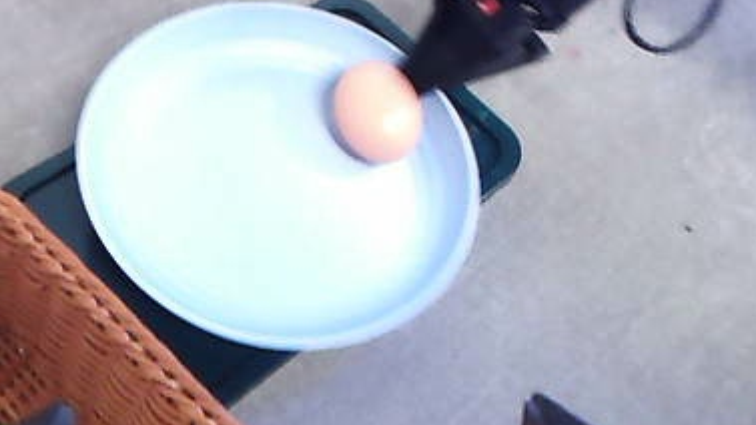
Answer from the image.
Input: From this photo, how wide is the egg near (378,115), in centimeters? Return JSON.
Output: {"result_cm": 5.1}
